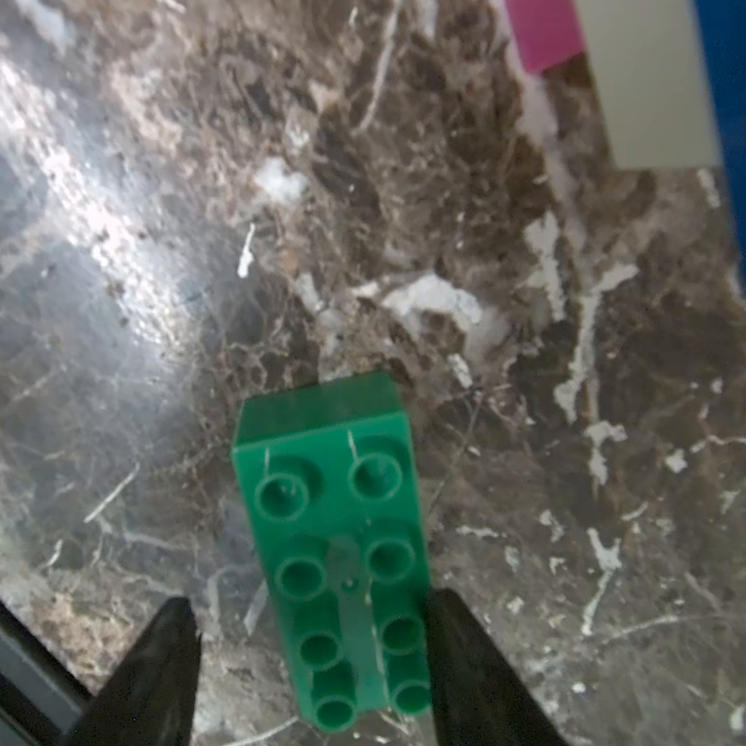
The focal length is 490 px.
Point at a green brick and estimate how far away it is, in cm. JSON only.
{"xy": [324, 447], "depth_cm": 8.4}
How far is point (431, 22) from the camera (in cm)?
8.3
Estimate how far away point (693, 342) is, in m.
0.102
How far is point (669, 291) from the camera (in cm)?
9.9
